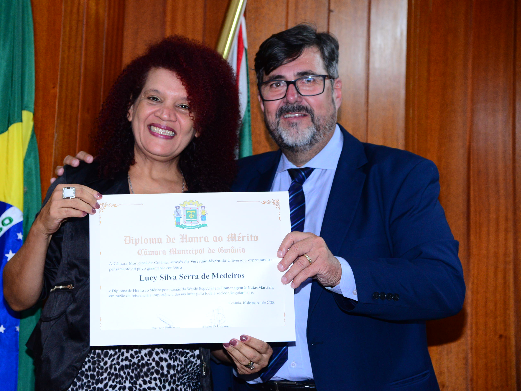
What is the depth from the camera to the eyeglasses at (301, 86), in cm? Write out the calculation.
Edges: (259, 91), (324, 83)
Actual span across the line of sight ~ 13.5 cm
Apparent span = sqrt((324 - 259)**2 + (91 - 83)**2) = 65 px
Focal length ~ 1290 px
Distance from the camera = focal length * actual span / apparent span = 1290 * 13.5 / 65 = 267.9 cm
